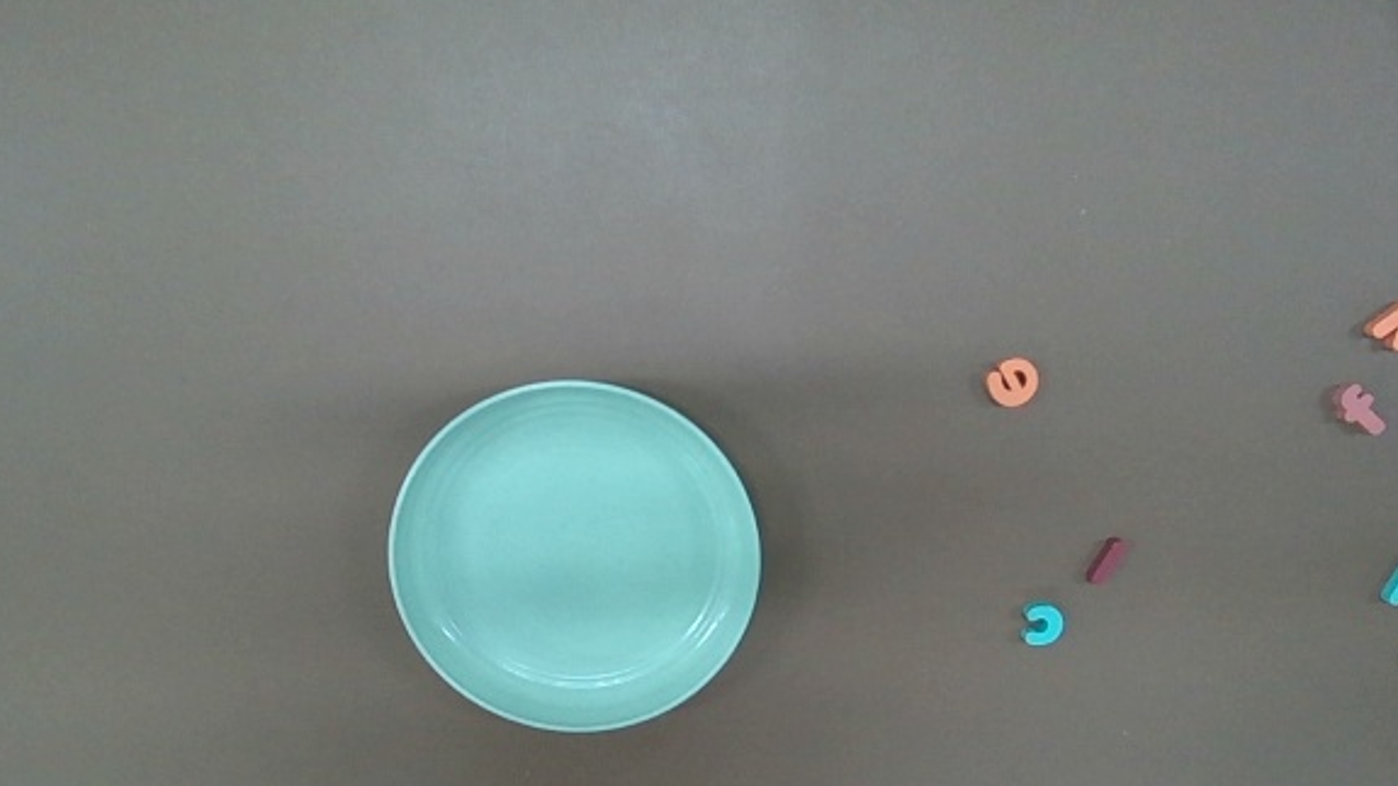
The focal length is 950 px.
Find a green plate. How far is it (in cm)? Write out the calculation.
Location: (577, 553)
Endpoints: (390, 557), (759, 557)
Span in pixels = 759 - 390 = 369 px
Physical span ≈ 19.7 cm
Distance = focal length * physical span / span in pixels = 950 * 19.7 / 369 = 50.7 cm
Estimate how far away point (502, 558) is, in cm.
52.4
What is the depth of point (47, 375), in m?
0.494
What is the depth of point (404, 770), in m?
0.568
